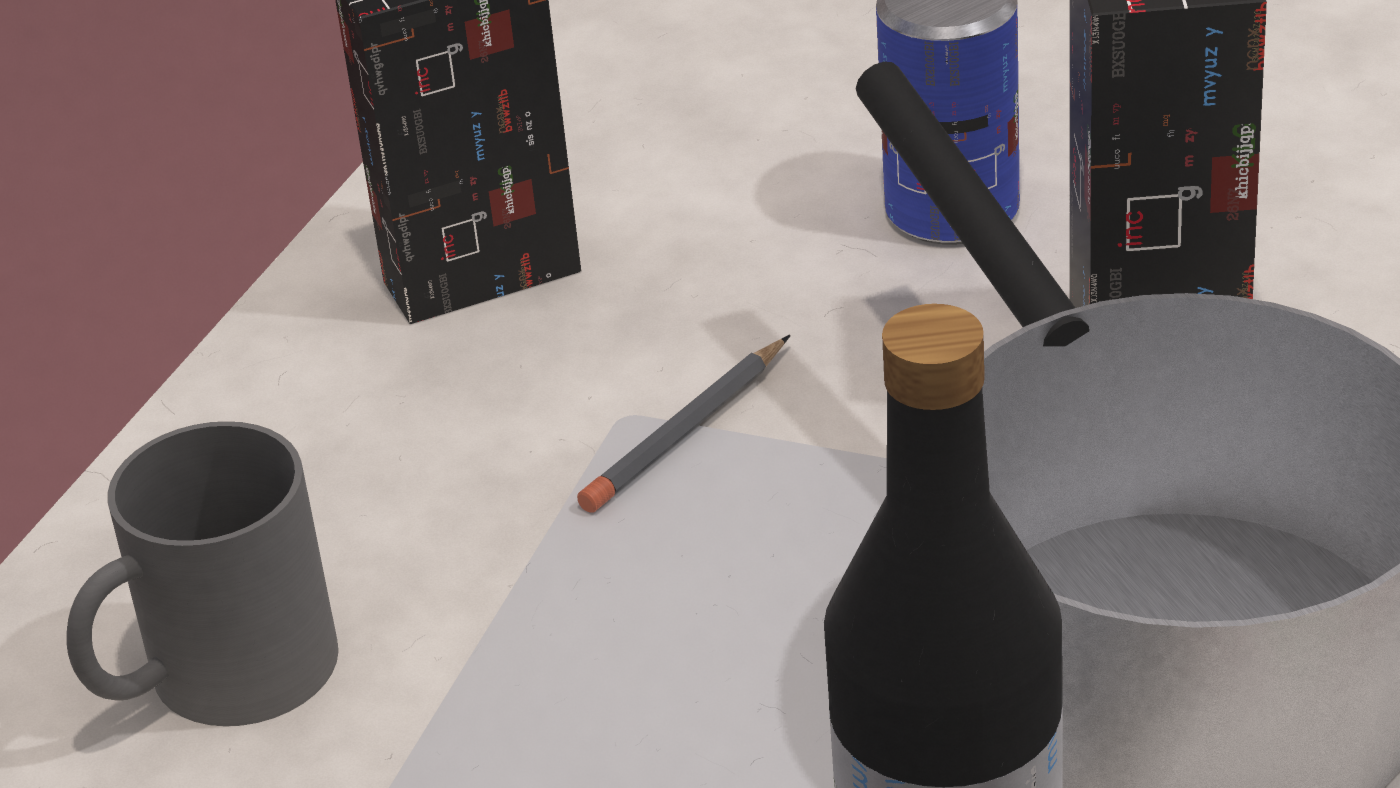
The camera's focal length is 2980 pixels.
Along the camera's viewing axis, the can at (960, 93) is 5 ft out.
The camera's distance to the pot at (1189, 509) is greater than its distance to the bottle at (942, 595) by 1 ft.
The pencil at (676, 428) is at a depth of 4 ft.
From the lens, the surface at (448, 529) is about 4 ft away.
